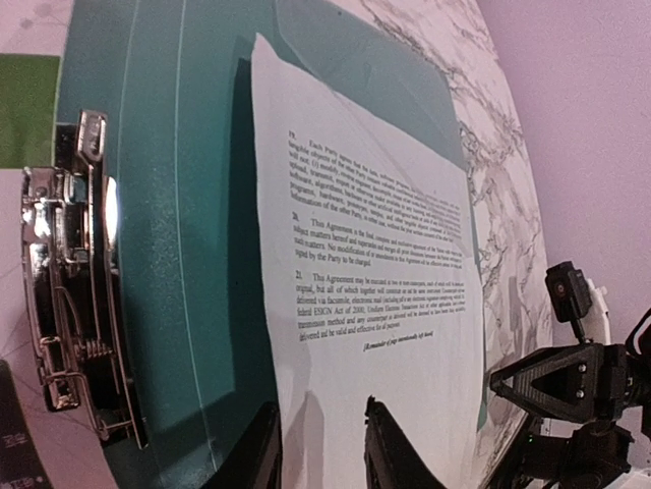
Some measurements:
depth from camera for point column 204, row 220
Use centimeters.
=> 11 centimeters
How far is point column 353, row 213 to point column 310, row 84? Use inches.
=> 3 inches
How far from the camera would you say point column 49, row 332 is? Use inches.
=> 3 inches
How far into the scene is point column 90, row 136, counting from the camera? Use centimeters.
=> 8 centimeters
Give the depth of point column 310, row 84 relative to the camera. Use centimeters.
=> 16 centimeters
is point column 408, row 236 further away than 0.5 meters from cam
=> no
